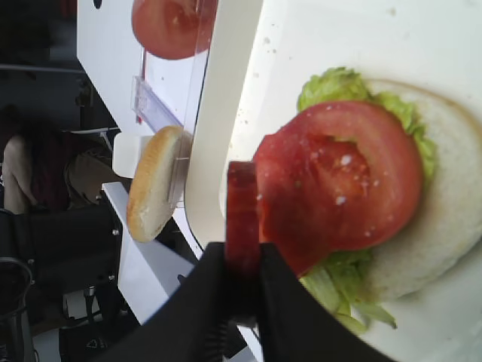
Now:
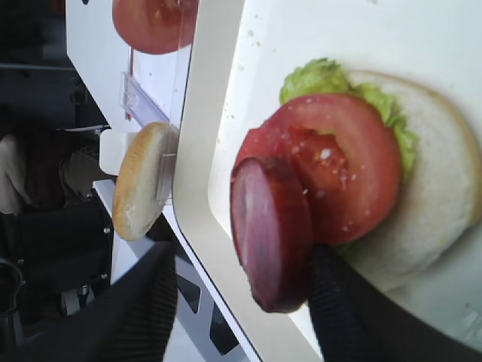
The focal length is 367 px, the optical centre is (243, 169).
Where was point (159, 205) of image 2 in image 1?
[170, 208]
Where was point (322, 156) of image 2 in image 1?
[342, 162]
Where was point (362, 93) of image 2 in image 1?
[382, 102]
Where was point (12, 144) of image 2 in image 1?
[19, 145]
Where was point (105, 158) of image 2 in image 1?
[118, 161]
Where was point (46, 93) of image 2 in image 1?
[52, 95]
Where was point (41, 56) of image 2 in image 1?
[48, 57]
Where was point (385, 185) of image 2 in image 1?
[406, 191]
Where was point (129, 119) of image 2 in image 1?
[139, 122]
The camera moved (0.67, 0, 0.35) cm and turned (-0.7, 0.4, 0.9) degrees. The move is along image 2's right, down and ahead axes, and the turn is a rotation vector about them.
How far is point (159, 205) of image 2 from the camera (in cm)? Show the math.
In image 1: (170, 208)
Lens distortion: small
Without the rotation = (170, 208) rotated by (0.7, -0.4, -0.9) degrees = (168, 205)
Disparity in x = 168 - 159 = 9 px, too small to triangulate
Estimated depth ≈ 28.0 cm
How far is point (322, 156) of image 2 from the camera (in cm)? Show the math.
In image 1: (342, 162)
Lens distortion: small
Without the rotation = (342, 162) rotated by (0.7, -0.4, -0.9) degrees = (339, 156)
Disparity in x = 339 - 322 = 17 px
Pixels from centre = 339 - 243 = 96 px
Depth = (focal length * move right - pixels from centre * move ahead) / disparity = (367 * 0.67 - 96 * 0.35) / 17 = (245.89 - 33.6) / 17 = 212.29 / 17 = 12.5 cm
